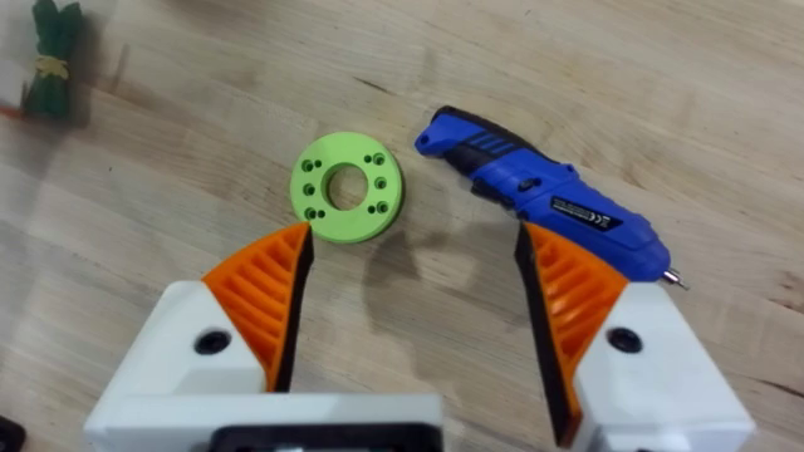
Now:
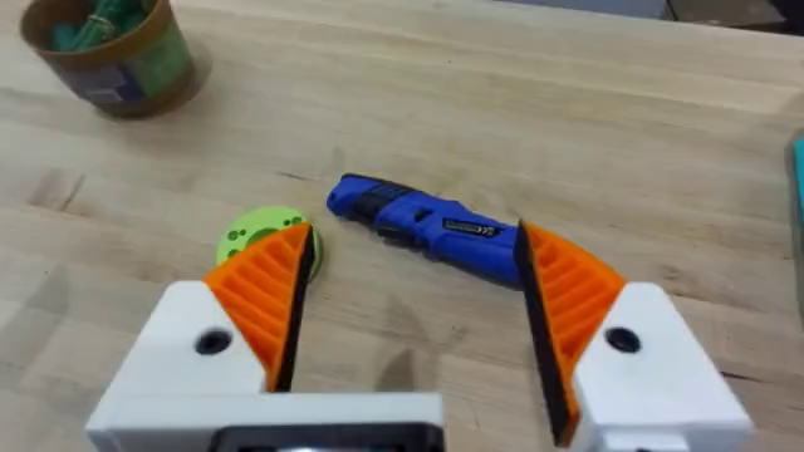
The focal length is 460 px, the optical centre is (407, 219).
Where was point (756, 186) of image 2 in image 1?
out of view
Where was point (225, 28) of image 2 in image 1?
out of view
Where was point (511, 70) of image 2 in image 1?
out of view
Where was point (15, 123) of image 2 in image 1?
out of view
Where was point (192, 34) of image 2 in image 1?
out of view
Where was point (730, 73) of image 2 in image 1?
out of view
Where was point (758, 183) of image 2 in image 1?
out of view
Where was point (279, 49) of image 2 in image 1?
out of view
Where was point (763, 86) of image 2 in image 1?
out of view
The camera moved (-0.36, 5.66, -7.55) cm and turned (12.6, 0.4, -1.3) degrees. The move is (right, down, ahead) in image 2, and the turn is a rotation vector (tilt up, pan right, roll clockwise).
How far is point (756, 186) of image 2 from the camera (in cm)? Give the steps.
In image 1: out of view, so can't triangulate
Estimated depth ≈ 42.8 cm
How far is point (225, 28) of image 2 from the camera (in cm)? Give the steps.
In image 1: out of view, so can't triangulate
Estimated depth ≈ 50.7 cm
